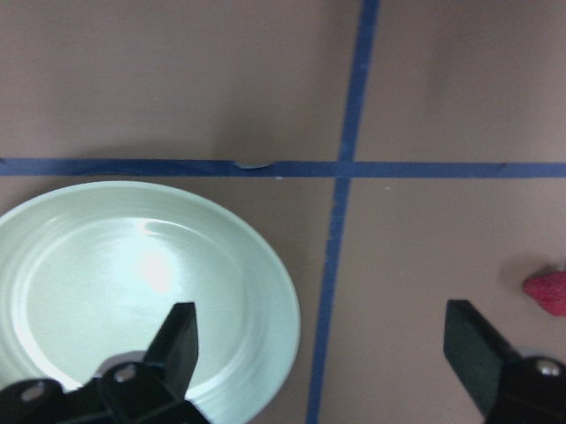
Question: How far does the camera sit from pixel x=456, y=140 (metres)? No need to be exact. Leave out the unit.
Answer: 0.23

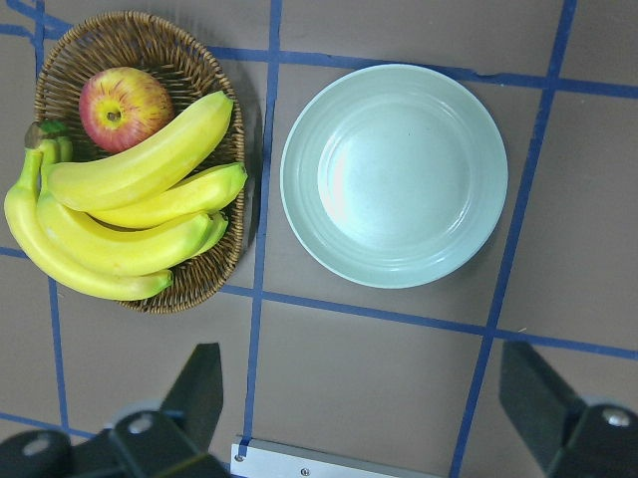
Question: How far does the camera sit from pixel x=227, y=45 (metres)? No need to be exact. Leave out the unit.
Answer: 0.42

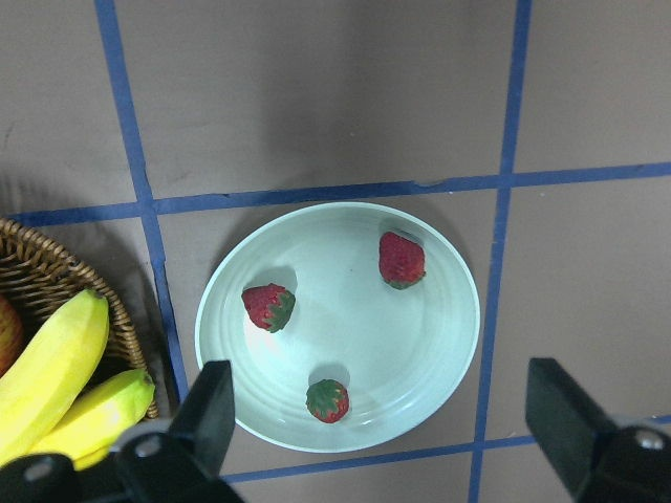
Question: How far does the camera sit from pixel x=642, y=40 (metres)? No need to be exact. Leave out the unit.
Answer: 0.32

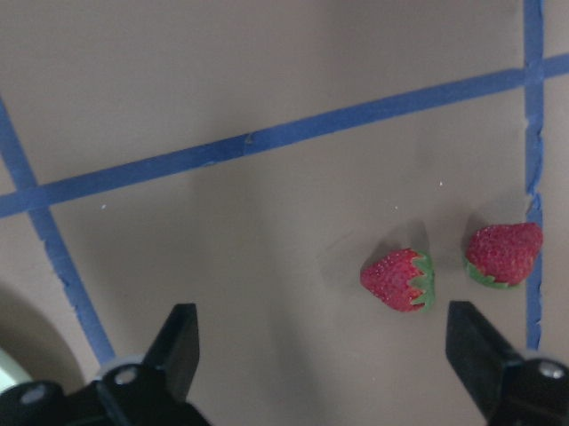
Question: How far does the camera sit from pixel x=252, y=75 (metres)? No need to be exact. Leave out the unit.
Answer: 0.18

